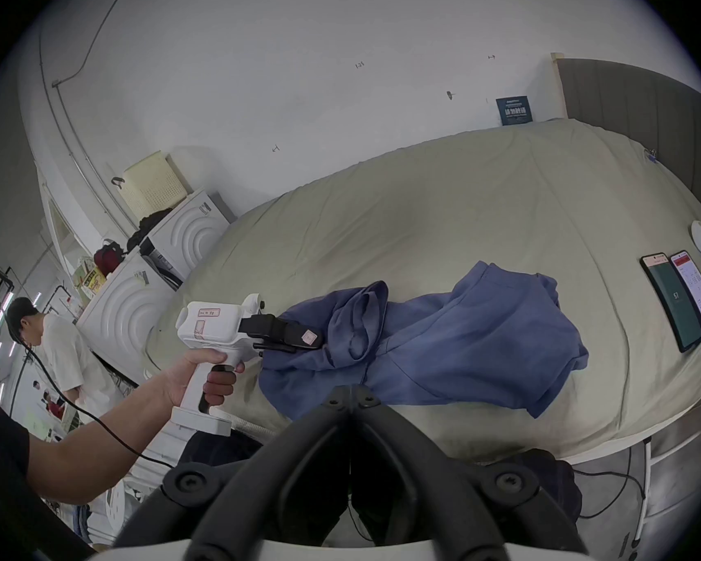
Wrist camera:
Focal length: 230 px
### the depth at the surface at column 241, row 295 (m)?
Close to 0.576 m.

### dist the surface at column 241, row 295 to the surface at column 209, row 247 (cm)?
My estimate is 101.2 cm.

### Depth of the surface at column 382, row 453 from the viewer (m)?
I'd say 0.061 m.

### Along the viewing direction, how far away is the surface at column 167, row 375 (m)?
Depth: 0.249 m.

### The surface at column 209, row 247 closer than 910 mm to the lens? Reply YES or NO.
NO

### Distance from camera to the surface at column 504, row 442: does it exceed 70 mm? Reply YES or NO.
YES

